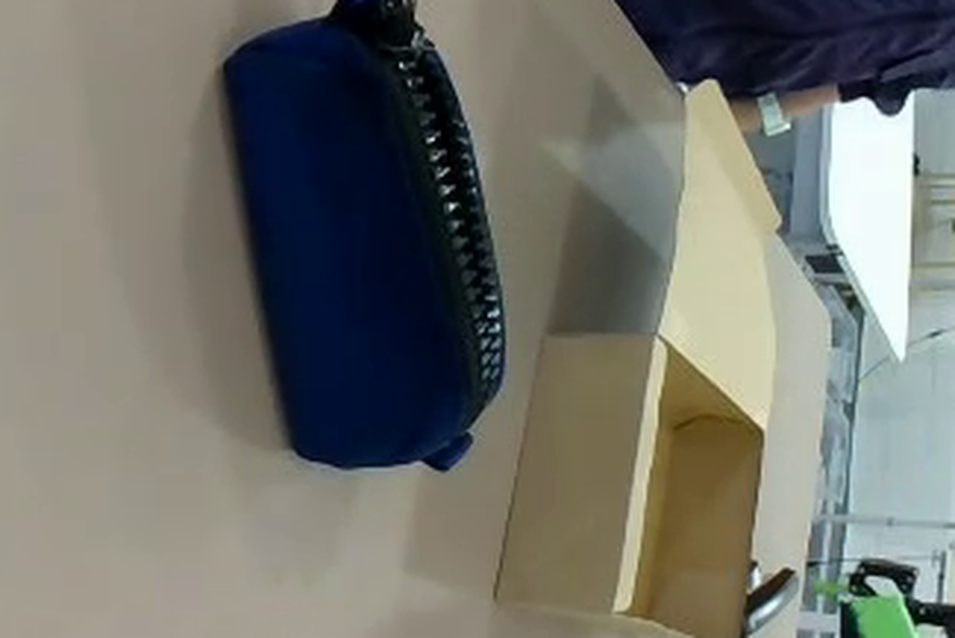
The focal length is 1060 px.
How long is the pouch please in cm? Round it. ~21 cm
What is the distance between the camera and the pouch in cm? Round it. ~46 cm
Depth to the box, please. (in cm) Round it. ~66 cm
